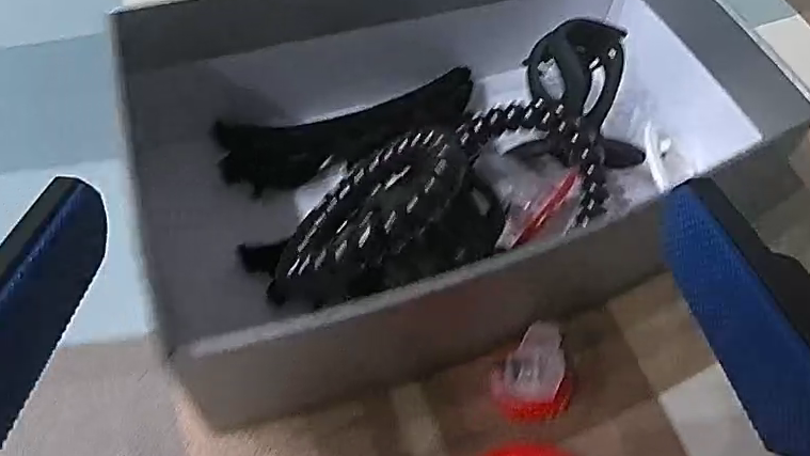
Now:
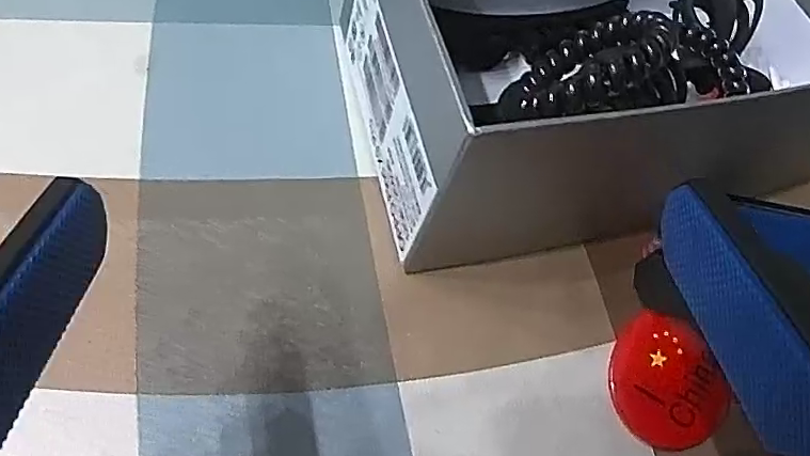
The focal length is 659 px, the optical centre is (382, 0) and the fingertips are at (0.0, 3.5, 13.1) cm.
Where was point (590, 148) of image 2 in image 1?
[357, 333]
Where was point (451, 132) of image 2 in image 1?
[181, 347]
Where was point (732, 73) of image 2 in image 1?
[585, 156]
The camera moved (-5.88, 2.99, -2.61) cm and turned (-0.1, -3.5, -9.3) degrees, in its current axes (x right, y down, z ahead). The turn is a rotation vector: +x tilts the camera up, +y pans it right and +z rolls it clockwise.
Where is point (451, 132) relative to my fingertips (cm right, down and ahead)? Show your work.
Match in image 1: (181, 347)
Lens distortion: too large to triangulate
Estimated depth ≈ 13.4 cm
Right of the camera = (x − centre x) × depth / focal length = (451 − 382) × 13.4 / 659 = 1.4 cm
Down from the camera = (y − centre y) × depth / focal length = (132 − 0) × 13.4 / 659 = 2.7 cm
Offset = (right, down, depth) − fingertips = (1.4, 2.7, 13.4) − (0.0, 3.5, 13.1) = (1.4, -0.8, 0.3) cm
Between the fingers? maybe
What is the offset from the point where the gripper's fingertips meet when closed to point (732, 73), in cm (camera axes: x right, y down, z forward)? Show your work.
Match in image 1: (585, 156)
Lens distortion: too large to triangulate
Estimated depth ≈ 20.4 cm
Right of the camera ≈ 12.1 cm
Down from the camera ≈ 2.5 cm
Offset = (right, down, depth) − fingertips = (12.1, 2.5, 20.4) − (0.0, 3.5, 13.1) = (12.1, -1.0, 7.3) cm
Between the fingers? no
